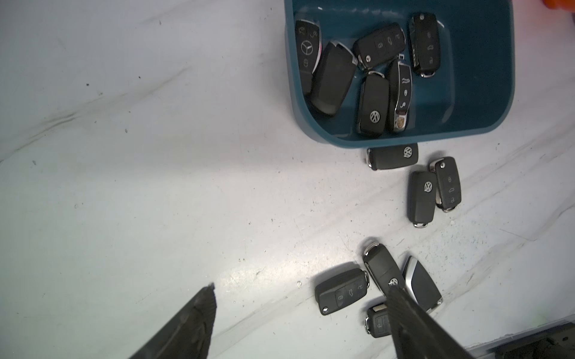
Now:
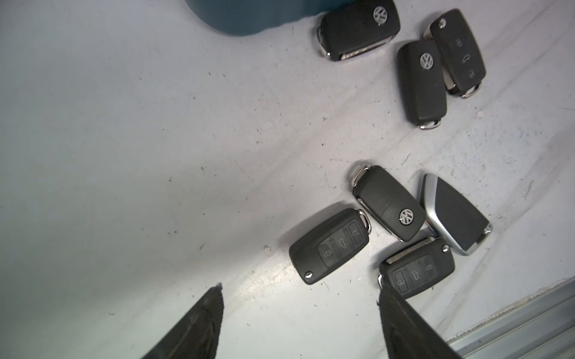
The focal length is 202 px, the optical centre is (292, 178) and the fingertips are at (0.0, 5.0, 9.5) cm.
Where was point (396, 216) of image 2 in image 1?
[387, 281]
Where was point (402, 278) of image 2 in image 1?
[381, 323]
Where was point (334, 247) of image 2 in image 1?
[345, 294]
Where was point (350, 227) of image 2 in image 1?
[358, 283]
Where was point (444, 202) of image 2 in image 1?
[417, 278]
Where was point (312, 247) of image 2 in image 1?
[332, 291]
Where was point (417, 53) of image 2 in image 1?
[423, 180]
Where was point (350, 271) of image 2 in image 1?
[348, 310]
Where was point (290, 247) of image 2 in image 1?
[316, 286]
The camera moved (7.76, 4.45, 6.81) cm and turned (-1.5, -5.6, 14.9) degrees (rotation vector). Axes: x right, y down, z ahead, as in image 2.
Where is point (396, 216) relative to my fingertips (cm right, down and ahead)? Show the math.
In image 1: (387, 281)
Lens distortion: small
Corrected for the turn = (387, 281) rotated by (1.5, 5.6, -14.9) degrees = (435, 249)
Parallax in x = 435 − 396 = 39 px
Pixels from centre = 435 − 292 = 143 px
Depth = (focal length × move right − pixels from centre × move ahead) ÷ parallax = (202 × 7.76 − 143 × 6.81) ÷ 39 = (1567.52 − 973.83) ÷ 39 = 593.69 ÷ 39 = 15.2 cm
Right of the camera ≈ 7.8 cm
Down from the camera ≈ 2.6 cm
From the fingertips = (right, down, depth) − fingertips = (7.8, 2.6, 15.2) − (0.0, 5.0, 9.5) = (7.8, -2.4, 5.7) cm
If I closed now, would that point be between the fingertips? no
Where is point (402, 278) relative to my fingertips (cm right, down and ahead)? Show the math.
In image 1: (381, 323)
Lens distortion: small, but non-square pixels can throw off triangulation
Depth by eye ≈ 16.6 cm
Right of the camera ≈ 9.1 cm
Down from the camera ≈ 7.7 cm
From the fingertips = (right, down, depth) − fingertips = (9.1, 7.7, 16.6) − (0.0, 5.0, 9.5) = (9.1, 2.7, 7.1) cm
If I closed now, would that point be between the fingertips? no
